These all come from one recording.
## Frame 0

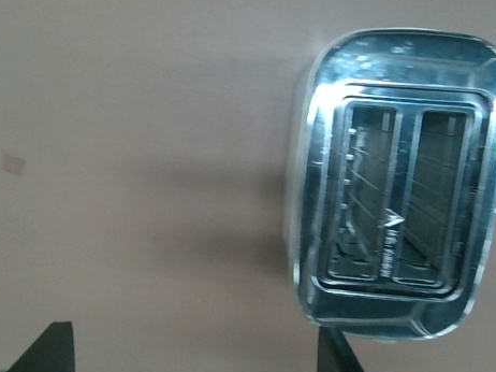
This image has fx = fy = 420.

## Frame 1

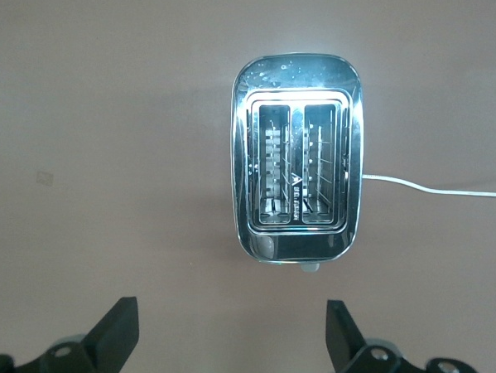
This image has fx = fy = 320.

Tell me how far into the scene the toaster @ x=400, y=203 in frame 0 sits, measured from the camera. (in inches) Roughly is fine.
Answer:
13
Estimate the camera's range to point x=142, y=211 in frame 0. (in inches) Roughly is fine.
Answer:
21
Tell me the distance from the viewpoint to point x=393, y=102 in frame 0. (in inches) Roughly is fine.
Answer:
13
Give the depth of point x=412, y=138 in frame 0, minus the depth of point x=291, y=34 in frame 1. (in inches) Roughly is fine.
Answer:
-8
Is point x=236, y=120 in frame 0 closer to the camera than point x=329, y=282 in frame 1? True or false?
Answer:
true
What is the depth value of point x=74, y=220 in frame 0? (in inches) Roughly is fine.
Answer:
21
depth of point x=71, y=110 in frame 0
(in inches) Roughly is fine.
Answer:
20
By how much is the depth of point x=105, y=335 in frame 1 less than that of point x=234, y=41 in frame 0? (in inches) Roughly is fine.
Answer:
15
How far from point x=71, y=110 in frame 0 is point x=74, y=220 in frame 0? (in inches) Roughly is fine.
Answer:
6
